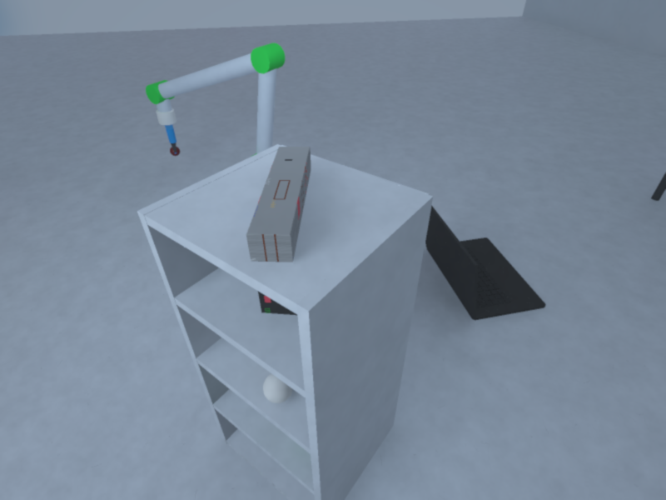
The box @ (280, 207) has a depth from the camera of 40.8 centimeters.
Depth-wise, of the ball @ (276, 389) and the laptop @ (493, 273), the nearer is the ball.
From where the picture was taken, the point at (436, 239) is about 116.5 centimeters away.
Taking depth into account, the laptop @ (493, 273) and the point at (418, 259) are 75.6 centimeters apart.
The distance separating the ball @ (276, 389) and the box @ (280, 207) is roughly 27.4 centimeters.
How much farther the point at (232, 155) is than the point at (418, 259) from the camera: 135.3 centimeters.
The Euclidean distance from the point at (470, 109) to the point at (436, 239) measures 154.4 centimeters.
